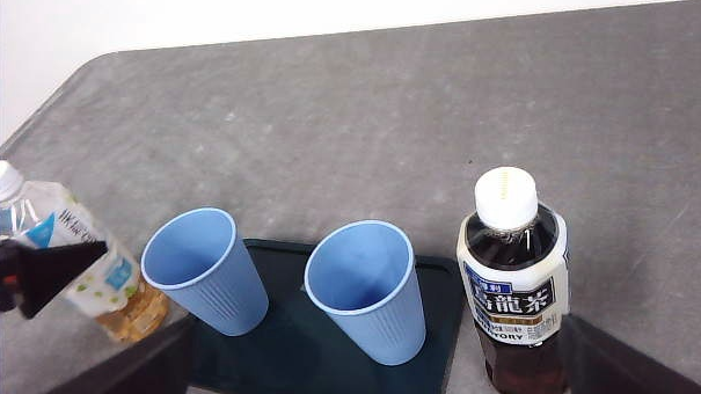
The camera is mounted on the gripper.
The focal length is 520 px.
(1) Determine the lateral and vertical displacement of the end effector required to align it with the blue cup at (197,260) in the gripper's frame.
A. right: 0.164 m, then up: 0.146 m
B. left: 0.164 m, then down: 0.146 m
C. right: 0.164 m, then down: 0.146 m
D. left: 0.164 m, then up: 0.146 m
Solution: B.
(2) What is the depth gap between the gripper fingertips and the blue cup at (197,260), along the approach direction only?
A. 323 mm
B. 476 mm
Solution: A.
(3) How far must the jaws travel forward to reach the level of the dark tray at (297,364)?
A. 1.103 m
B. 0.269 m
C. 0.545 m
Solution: B.
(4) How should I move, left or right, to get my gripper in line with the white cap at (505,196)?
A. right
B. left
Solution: A.
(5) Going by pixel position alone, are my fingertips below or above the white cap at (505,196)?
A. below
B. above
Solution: A.
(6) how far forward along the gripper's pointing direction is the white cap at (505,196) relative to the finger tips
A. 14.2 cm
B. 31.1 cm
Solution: A.
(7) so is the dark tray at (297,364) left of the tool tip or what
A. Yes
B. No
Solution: A.
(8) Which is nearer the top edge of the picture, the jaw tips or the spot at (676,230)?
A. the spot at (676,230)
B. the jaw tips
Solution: A.
